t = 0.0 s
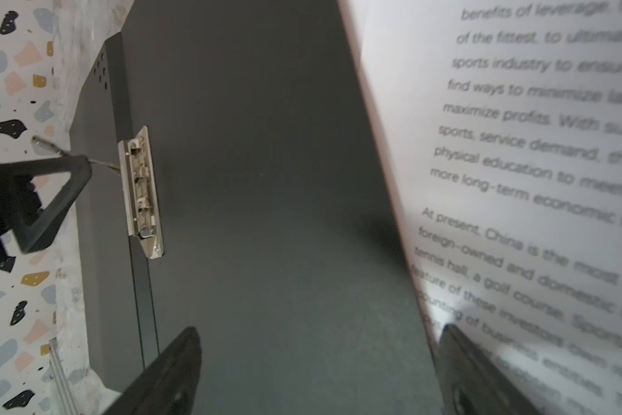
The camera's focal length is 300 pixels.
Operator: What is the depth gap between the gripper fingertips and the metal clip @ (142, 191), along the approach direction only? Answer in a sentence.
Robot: It's 5.9 inches.
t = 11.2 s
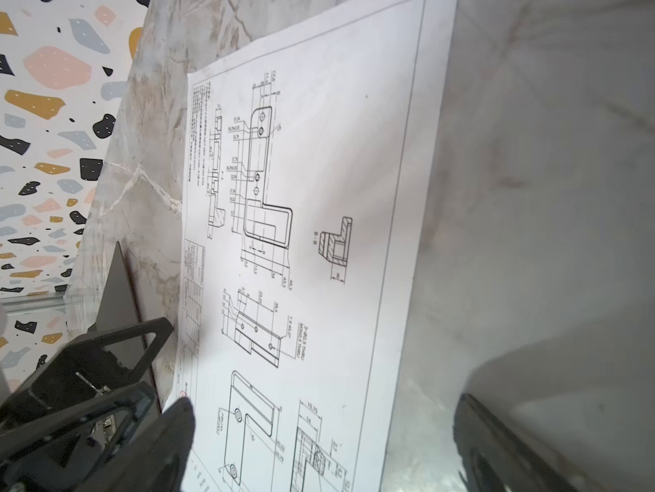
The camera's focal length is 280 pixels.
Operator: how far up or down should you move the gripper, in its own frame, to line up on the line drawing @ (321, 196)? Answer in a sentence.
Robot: You need 1.9 inches up.
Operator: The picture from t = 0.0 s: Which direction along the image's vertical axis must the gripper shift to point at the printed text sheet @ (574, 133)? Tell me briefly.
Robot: Looks like up.
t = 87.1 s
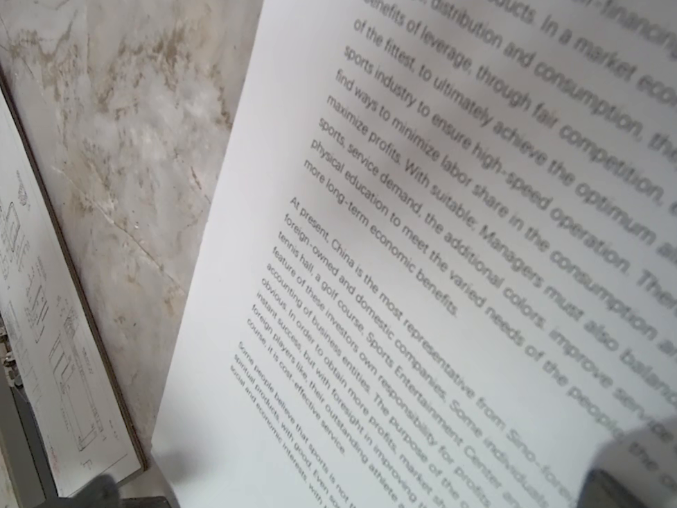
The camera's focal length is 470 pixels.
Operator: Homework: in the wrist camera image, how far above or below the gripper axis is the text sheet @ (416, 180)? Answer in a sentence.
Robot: Go 1.9 inches up.
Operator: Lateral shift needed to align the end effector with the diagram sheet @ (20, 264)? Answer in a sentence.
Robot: It comes to 10.0 inches to the left.
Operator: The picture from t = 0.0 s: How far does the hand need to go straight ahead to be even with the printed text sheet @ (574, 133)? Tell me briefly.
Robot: Around 0.3 inches forward.
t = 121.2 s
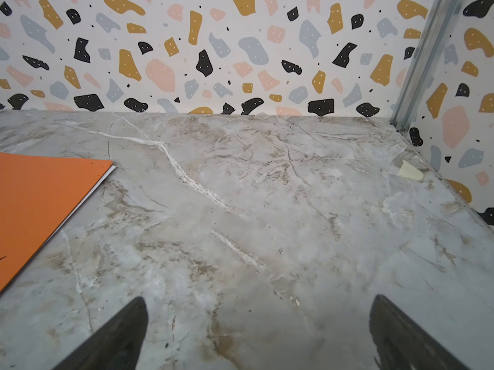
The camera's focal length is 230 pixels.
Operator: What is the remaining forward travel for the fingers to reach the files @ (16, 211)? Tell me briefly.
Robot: 5.9 inches in the pointing direction.
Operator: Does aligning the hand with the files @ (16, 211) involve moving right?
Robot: No
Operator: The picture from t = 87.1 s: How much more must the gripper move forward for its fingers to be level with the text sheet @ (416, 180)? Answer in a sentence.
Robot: I'd say 1.7 inches.
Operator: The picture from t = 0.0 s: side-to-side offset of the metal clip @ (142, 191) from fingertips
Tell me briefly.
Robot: Best guess: 5.6 inches to the left.
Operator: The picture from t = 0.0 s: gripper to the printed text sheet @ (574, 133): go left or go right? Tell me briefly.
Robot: Looks like right.
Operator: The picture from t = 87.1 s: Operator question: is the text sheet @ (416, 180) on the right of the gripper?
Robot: Yes
